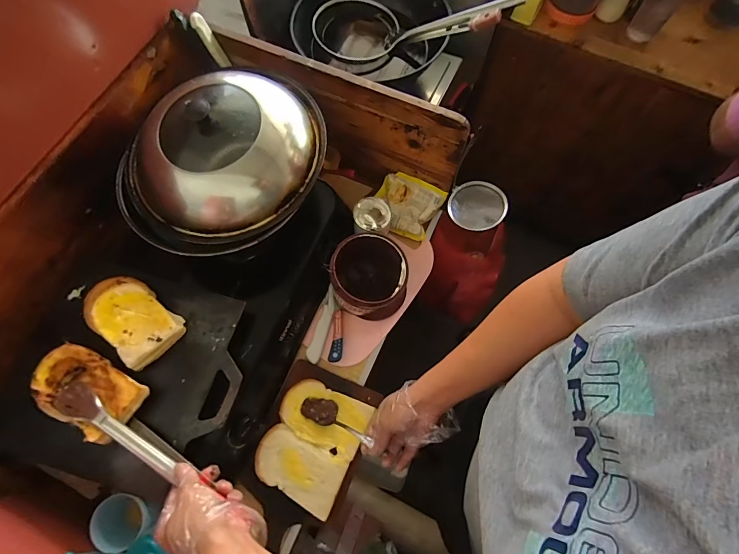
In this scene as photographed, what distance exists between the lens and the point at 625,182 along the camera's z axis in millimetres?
1167

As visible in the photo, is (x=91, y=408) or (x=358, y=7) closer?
(x=91, y=408)

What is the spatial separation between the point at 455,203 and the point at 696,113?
68.5cm

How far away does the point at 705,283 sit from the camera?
238mm

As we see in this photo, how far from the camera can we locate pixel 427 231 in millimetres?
796

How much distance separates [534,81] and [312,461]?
1.086 meters

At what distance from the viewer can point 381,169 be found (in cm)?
81.0

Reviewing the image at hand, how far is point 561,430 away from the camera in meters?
0.334

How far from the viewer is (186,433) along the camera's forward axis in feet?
1.732

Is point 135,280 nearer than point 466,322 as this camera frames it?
Yes

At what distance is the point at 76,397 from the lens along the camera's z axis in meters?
0.521

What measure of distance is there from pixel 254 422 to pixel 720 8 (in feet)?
4.693

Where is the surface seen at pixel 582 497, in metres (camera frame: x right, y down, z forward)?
(0.153, 0.158, 0.268)

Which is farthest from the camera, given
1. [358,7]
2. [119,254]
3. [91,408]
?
[358,7]

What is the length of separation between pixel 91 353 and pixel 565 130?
124.6 cm

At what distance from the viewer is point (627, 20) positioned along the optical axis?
0.925 m

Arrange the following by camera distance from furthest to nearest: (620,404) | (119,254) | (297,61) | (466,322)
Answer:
(466,322)
(119,254)
(297,61)
(620,404)

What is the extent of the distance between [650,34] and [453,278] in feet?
2.445

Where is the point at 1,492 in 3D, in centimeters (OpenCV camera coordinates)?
(-55.9, 32.7, 56.7)

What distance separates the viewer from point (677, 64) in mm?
892

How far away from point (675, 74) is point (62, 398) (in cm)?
137.3

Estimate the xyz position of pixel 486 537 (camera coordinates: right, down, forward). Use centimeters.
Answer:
(10.4, 23.1, 33.1)

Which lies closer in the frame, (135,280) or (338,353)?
(135,280)
